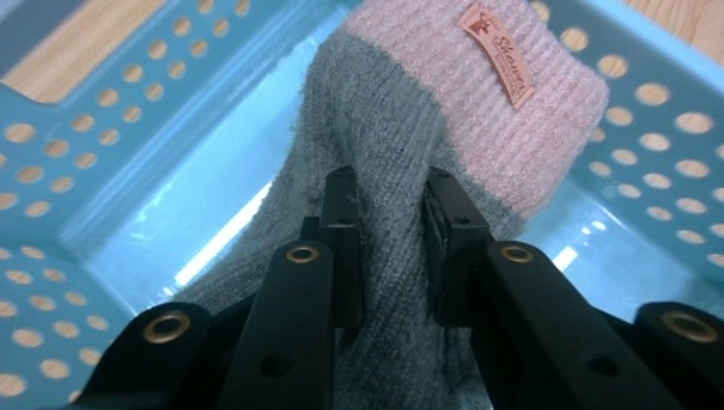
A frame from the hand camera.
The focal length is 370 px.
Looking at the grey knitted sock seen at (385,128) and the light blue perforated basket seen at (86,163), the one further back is the light blue perforated basket.
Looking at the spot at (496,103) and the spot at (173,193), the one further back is the spot at (173,193).
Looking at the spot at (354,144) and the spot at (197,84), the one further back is the spot at (197,84).
